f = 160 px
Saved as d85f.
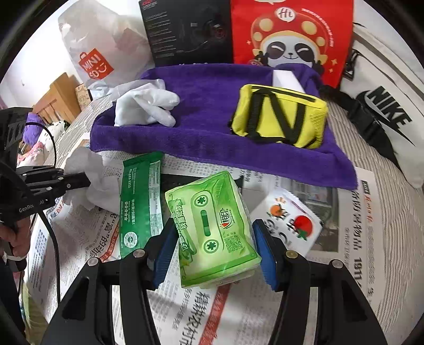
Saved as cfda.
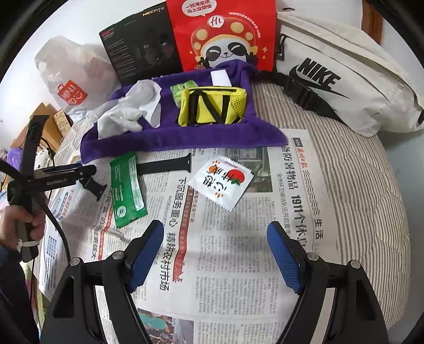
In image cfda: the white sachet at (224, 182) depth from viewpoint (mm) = 201
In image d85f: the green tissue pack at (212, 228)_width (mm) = 48
